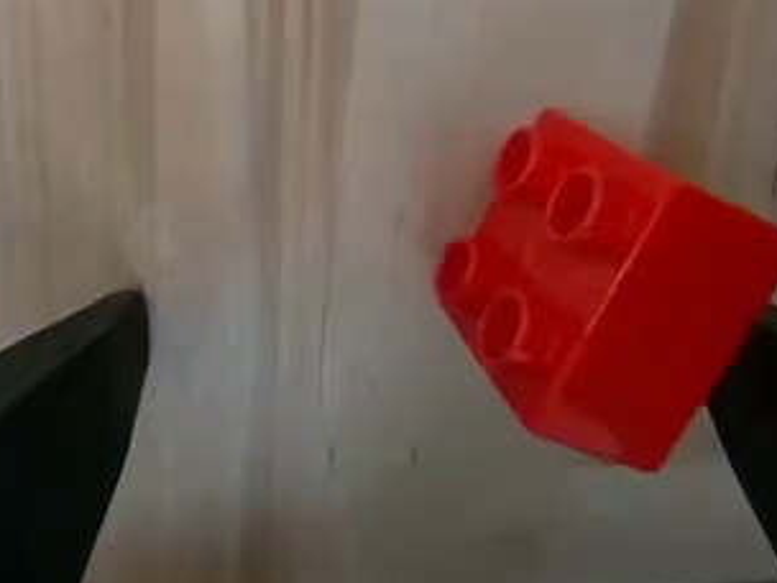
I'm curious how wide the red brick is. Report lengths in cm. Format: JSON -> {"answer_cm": 3.2}
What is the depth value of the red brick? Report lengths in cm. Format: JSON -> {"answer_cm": 8.0}
